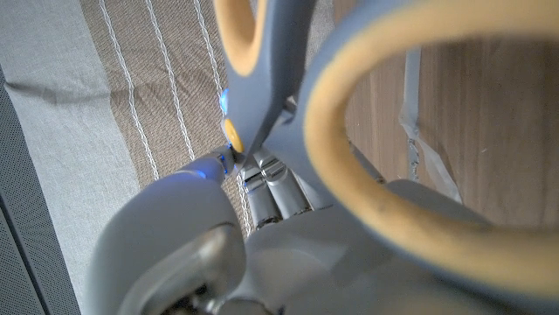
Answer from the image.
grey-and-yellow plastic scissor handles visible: Y
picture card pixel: No picture card visible
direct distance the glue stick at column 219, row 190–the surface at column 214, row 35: Not in view
